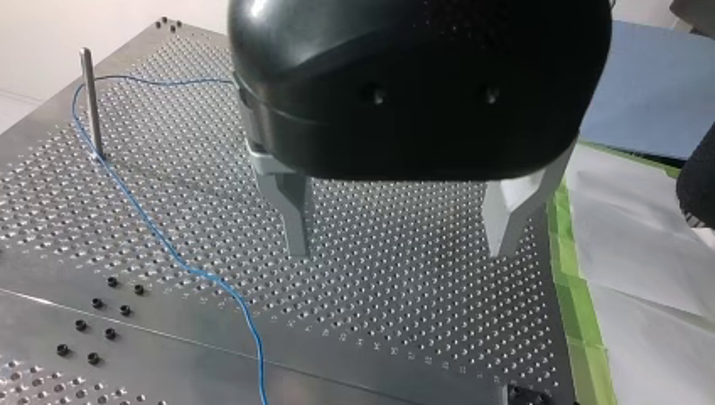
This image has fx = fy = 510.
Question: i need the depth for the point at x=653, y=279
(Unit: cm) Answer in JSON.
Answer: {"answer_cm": 79.6}

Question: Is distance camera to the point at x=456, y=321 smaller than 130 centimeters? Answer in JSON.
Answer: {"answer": true}

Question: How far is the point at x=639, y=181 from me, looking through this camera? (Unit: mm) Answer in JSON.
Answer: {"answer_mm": 1019}

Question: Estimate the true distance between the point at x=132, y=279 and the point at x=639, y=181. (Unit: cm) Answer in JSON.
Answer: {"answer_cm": 93.2}

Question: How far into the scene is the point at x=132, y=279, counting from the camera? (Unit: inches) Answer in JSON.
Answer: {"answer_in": 22.3}

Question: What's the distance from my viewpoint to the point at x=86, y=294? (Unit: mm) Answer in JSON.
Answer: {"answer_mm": 540}

